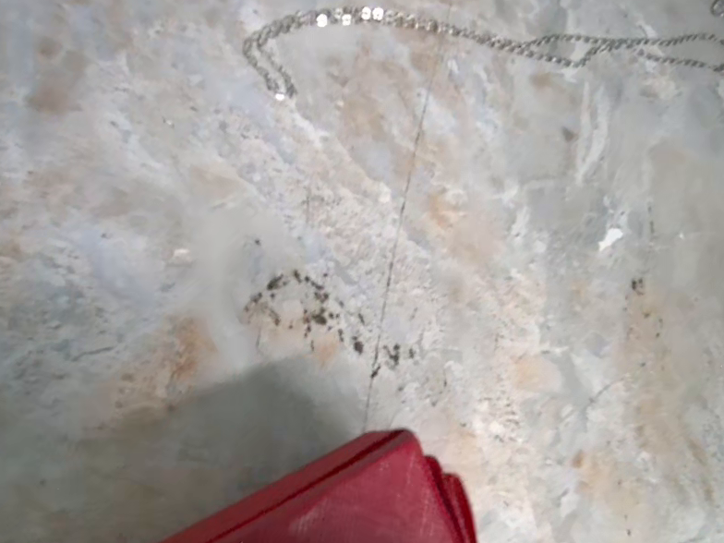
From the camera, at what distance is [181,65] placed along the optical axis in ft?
0.508

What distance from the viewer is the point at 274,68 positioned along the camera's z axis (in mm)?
165

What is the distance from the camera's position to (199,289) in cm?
14.4

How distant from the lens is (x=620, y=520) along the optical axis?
17.9 centimetres

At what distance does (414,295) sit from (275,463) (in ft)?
0.182

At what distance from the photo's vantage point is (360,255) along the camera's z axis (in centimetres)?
16.3

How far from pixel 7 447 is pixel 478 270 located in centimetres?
12.3

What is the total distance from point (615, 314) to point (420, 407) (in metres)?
0.075

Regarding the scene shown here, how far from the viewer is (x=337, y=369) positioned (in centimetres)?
15.3

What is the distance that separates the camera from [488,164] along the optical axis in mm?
186

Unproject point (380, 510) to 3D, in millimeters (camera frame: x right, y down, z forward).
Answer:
(3, 42, 112)

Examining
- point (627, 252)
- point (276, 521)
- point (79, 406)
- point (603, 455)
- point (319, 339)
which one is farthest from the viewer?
point (627, 252)

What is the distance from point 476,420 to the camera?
16.7 centimetres

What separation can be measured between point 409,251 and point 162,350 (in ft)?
0.226

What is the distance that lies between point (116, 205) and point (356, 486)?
8.0 centimetres

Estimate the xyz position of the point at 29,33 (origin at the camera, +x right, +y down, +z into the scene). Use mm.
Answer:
(-72, -47, 142)

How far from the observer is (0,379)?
12.3 centimetres

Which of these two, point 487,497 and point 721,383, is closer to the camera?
point 487,497

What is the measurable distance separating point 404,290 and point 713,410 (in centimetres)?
11.8

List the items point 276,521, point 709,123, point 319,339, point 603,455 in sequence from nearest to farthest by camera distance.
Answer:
point 276,521 → point 319,339 → point 603,455 → point 709,123

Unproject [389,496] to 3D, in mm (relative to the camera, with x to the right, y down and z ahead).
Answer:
(5, 40, 114)

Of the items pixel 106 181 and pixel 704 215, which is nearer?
pixel 106 181

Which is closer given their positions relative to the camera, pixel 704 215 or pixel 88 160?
pixel 88 160
